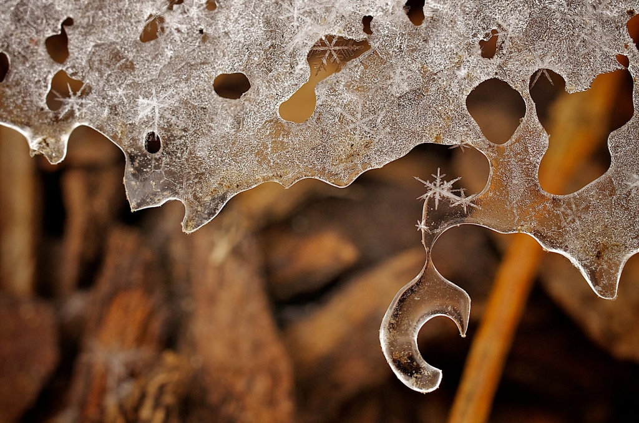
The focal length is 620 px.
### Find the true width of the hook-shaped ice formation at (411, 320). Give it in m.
approx. 0.011 metres

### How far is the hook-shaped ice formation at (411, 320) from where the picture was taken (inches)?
approx. 3.2 inches

